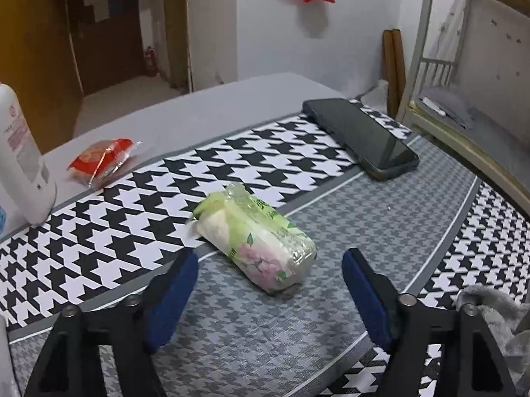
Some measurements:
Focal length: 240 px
For someone opposite the camera, to bring the tissue pack closer to the black phone, should I say move it to your left or right?

left

If a gradient fades the image to black at its top edge, which of the tissue pack or the red snack packet seen at (x=103, y=160) would be dimmed more?

the red snack packet

Someone faces the lens and wants the red snack packet seen at (x=103, y=160). Starting from the tissue pack, which way should they reach, their right or left?

right

Would it be correct to say the tissue pack sits farther from the lens than the black phone?

no

Nudging the red snack packet seen at (x=103, y=160) so it sits further from the image's vertical centre line means moving it which way, right or left?

left

Sweeping your eyes across from the right edge, would the houndstooth cloth seen at (x=112, y=228) be seen after or before the midpoint?

after

